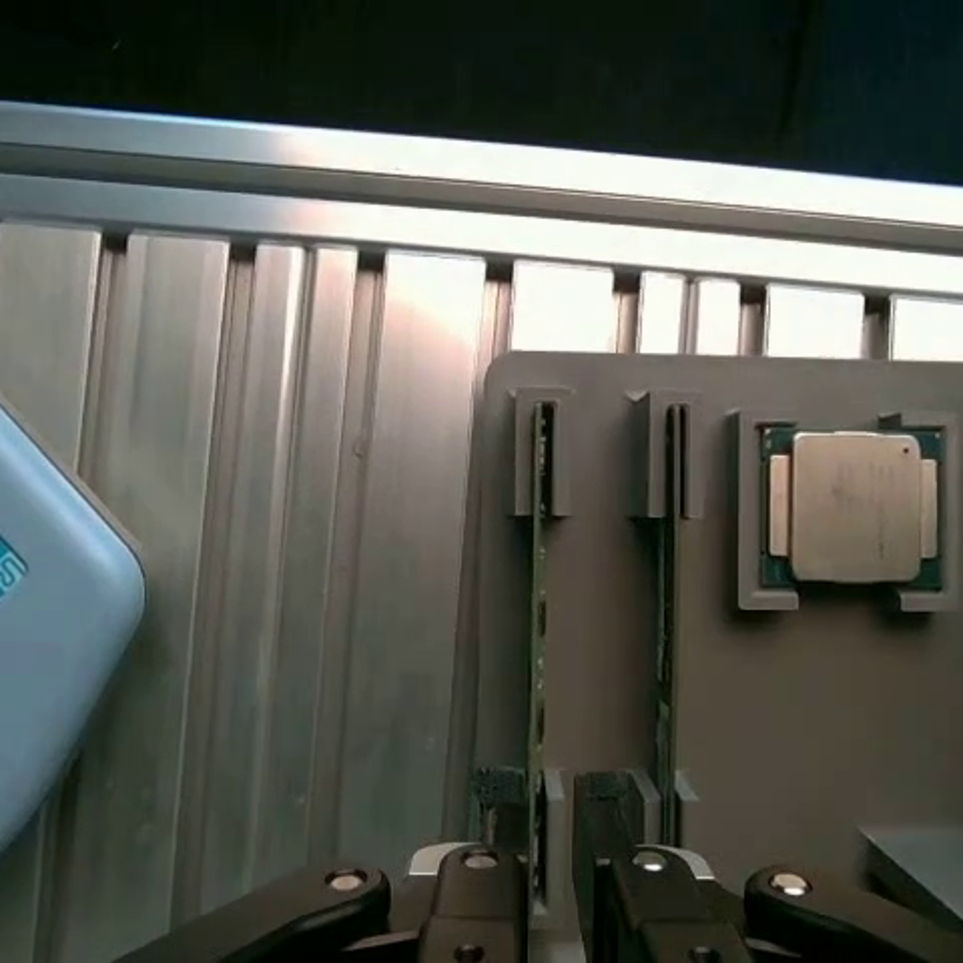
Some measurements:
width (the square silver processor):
48 mm.
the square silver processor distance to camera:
225 mm.
